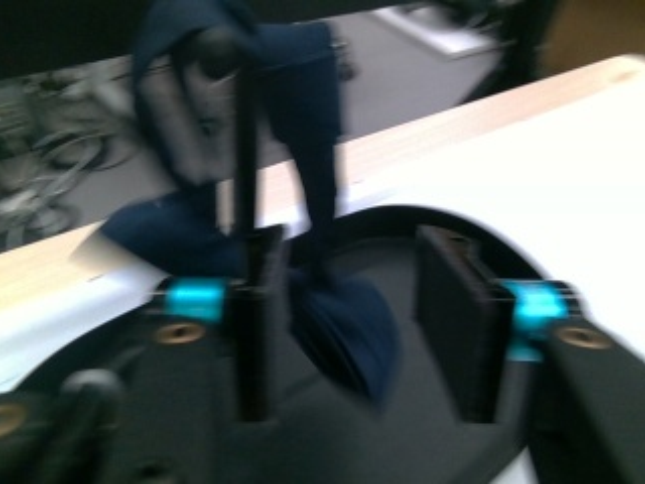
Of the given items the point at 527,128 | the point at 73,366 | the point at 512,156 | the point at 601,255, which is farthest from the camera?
the point at 527,128

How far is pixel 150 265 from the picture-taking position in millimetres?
118

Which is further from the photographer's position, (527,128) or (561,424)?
(527,128)

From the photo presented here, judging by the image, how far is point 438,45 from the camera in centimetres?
213.9

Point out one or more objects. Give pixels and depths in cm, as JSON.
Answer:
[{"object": "thin black rack", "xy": [242, 152], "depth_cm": 10.5}]

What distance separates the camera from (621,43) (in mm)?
1713

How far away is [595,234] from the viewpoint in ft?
1.054

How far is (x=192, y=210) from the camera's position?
11.5 centimetres

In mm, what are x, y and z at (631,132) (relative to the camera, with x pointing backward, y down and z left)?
(-425, -105, -296)

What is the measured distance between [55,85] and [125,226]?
1.903m

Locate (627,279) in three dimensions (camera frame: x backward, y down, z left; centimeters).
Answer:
(-29.4, 2.5, -20.2)

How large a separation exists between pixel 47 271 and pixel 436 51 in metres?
2.242

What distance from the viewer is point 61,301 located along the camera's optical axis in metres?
0.254

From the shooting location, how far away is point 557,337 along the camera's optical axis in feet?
0.227

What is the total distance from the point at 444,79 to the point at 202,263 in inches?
81.60

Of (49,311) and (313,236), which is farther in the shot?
(49,311)

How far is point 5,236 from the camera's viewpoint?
113.0cm
